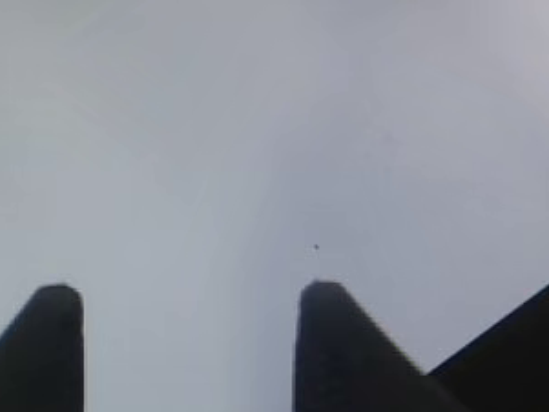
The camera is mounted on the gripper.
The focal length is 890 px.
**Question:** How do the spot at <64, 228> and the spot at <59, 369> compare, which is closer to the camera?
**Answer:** the spot at <59, 369>

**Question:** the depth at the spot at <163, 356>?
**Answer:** 35.1 centimeters

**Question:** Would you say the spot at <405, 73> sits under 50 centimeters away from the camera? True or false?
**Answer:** true

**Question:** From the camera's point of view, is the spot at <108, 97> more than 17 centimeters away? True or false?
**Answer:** true

